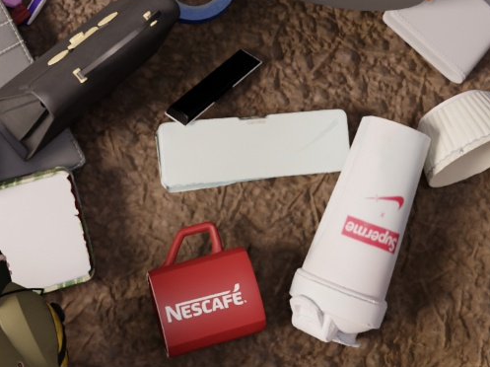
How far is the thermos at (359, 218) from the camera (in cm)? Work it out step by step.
Edge pixels: (386, 119), (326, 341)
True size across the line of sight ≈ 22.7 cm
Size in the image = √((386 - 326)² + (341 - 119)²) = 230 px
Focal length ≈ 900 px
Depth = focal length · true size / size in the image = 900 · 22.7 / 230 = 88.8 cm
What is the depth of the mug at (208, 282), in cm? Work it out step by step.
Edge pixels: (185, 226), (218, 344)
True size across the line of sight ≈ 11.9 cm
Size in the image = √((218 - 185)² + (344 - 226)²) = 123 px
Depth = focal length · true size / size in the image = 900 · 11.9 / 123 = 87.1 cm
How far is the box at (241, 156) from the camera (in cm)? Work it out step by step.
Edge pixels: (158, 158), (350, 144)
True size across the line of sight ≈ 19.9 cm
Size in the image = √((350 - 158)² + (158 - 144)²) = 193 px
Depth = focal length · true size / size in the image = 900 · 19.9 / 193 = 92.8 cm
